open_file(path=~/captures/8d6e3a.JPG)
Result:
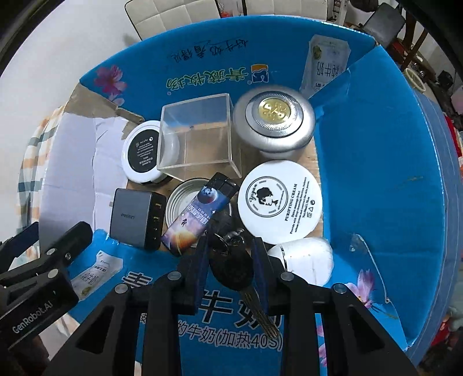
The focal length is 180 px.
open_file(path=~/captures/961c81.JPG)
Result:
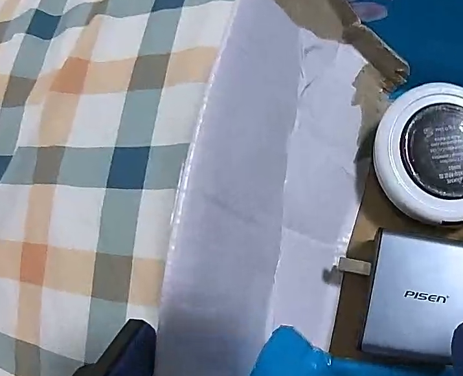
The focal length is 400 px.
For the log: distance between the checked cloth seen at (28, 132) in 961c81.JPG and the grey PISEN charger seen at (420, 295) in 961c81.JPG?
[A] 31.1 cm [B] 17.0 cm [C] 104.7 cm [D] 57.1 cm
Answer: [A]
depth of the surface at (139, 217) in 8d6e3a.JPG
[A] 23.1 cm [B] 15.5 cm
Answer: [B]
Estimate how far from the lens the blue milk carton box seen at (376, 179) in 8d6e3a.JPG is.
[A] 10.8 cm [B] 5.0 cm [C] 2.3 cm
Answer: [A]
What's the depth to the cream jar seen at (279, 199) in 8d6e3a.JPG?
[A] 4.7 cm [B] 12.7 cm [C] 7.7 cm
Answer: [B]
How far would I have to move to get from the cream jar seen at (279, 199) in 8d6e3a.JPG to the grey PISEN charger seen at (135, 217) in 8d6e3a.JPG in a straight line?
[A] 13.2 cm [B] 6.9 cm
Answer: [A]
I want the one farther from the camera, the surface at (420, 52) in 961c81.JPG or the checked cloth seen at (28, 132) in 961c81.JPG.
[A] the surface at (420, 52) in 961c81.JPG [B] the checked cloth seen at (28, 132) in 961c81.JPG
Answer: [B]
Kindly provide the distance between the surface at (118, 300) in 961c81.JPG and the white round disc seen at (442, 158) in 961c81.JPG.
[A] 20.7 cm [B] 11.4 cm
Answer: [A]
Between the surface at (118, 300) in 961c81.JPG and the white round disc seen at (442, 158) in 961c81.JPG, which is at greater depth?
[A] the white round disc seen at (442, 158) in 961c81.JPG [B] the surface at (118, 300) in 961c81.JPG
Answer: [B]
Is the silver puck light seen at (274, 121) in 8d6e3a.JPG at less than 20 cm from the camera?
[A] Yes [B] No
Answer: [A]
